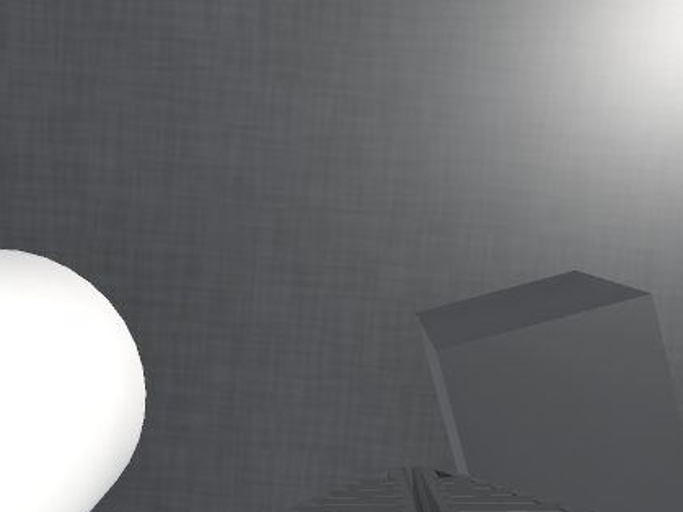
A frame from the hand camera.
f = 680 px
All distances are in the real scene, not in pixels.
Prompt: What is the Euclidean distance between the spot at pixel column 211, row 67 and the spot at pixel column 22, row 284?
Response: 76 millimeters

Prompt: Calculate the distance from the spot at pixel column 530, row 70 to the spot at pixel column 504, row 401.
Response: 95 millimeters

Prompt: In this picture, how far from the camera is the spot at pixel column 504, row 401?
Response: 145 millimeters

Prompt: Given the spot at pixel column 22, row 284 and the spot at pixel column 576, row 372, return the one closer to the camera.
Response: the spot at pixel column 576, row 372

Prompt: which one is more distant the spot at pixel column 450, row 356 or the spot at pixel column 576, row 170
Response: the spot at pixel column 576, row 170

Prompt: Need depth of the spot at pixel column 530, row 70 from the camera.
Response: 189 millimeters

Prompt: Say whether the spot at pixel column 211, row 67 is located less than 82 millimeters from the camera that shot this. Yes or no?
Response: no

